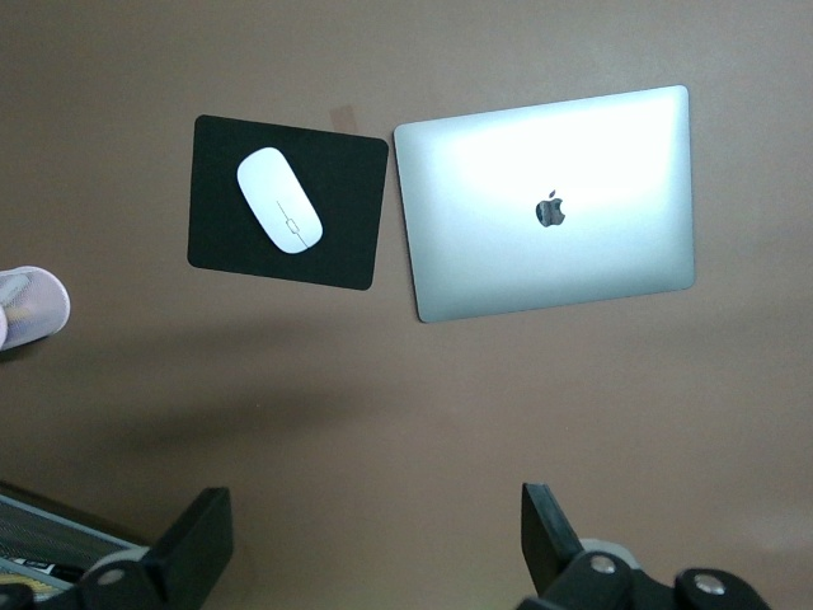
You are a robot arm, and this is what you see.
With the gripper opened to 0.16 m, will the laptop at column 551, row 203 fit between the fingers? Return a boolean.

False

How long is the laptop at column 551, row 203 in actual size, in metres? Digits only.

0.302

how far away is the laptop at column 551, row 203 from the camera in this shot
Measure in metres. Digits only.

0.520

